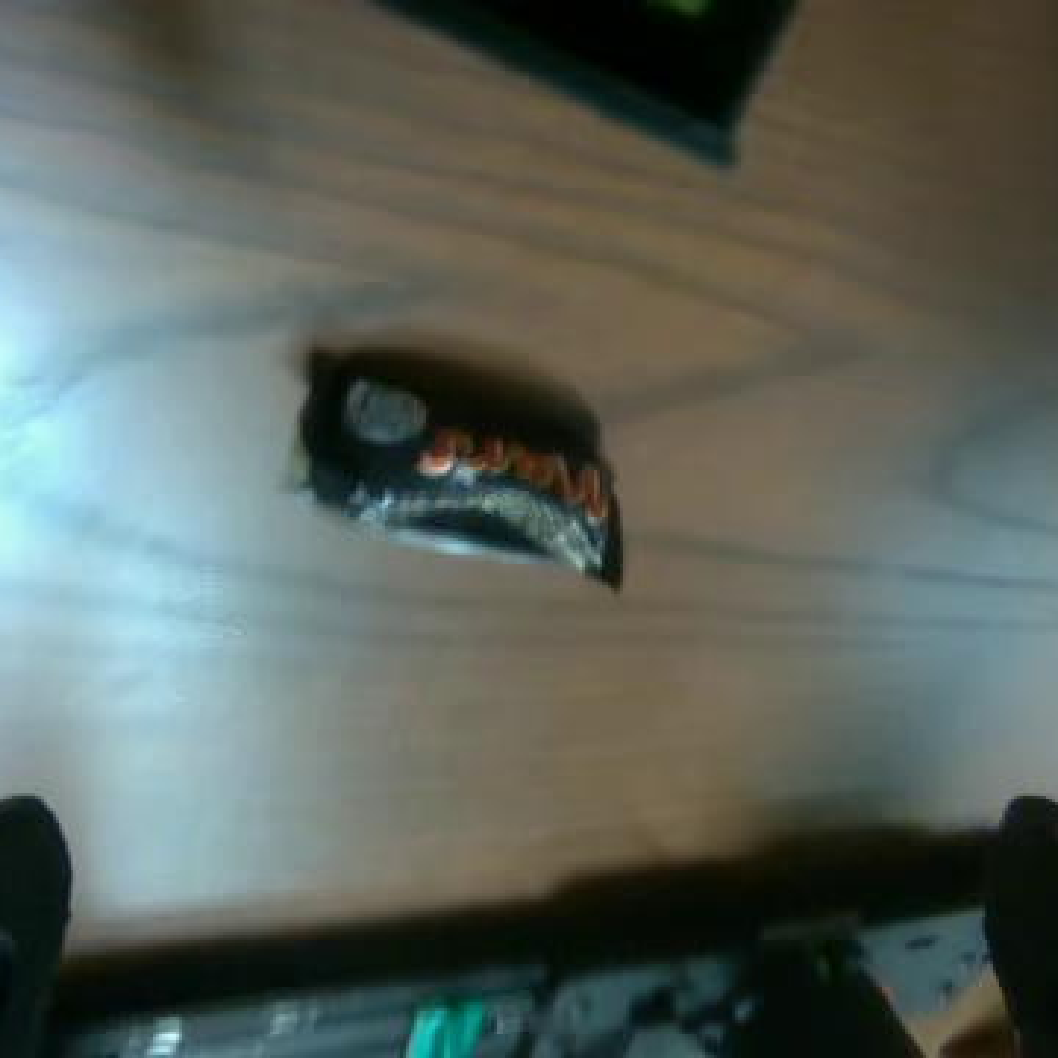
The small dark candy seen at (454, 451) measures 4.1cm across.
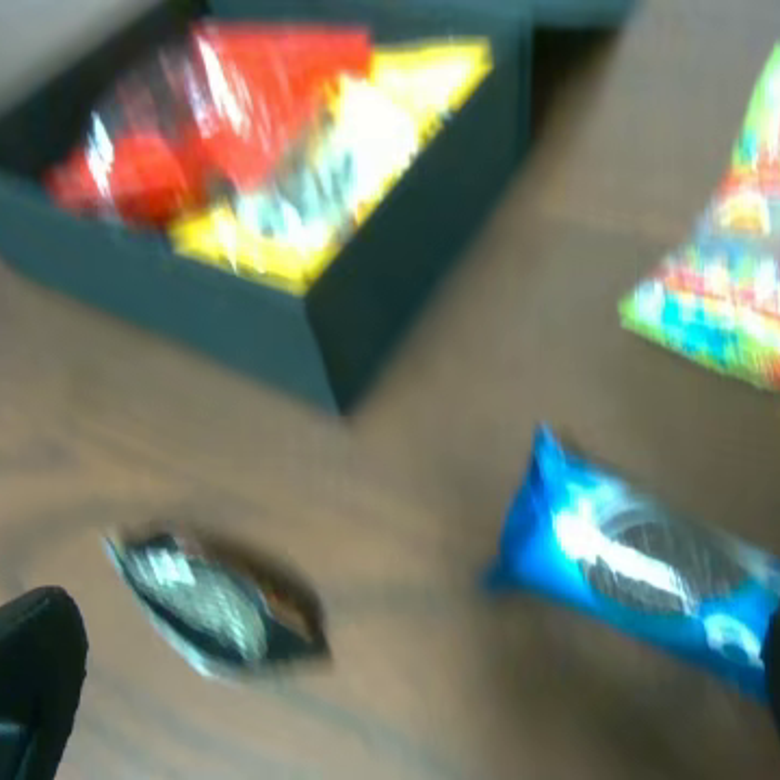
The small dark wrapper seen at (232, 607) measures 6.0cm across.
